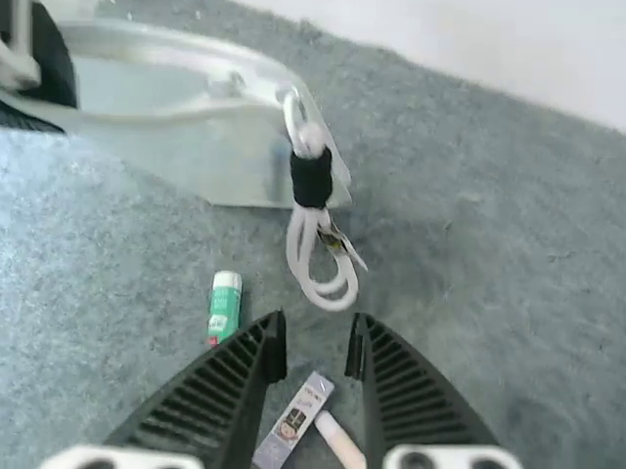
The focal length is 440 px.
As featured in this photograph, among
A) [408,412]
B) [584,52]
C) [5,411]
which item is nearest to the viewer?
[408,412]

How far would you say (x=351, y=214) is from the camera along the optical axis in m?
0.34

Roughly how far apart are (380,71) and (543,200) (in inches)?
7.82

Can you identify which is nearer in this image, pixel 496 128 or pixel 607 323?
pixel 607 323

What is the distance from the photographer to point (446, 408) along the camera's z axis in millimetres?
88

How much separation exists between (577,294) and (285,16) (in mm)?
398

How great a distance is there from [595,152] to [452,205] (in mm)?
134

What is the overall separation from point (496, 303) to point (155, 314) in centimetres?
23.4

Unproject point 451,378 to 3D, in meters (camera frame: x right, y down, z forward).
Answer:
(0.079, 0.088, 0.273)

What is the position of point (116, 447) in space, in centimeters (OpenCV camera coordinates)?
(-3.4, 3.6, 7.4)

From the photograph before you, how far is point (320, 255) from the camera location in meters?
0.33

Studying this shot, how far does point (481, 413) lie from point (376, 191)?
17.6cm

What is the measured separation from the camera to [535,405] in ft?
0.86

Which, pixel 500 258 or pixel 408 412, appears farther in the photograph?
pixel 500 258

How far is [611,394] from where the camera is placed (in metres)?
0.26

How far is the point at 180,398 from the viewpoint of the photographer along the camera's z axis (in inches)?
3.53

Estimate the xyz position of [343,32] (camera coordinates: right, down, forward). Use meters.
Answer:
(0.022, -0.209, 0.457)

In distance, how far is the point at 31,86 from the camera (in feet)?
0.56

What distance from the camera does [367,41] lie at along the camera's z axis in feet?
1.47

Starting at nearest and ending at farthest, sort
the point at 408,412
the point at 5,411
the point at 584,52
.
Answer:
the point at 408,412 → the point at 5,411 → the point at 584,52

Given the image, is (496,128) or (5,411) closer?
(5,411)

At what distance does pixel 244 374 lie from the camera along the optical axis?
10.2 centimetres

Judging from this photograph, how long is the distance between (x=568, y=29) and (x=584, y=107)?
0.07 meters
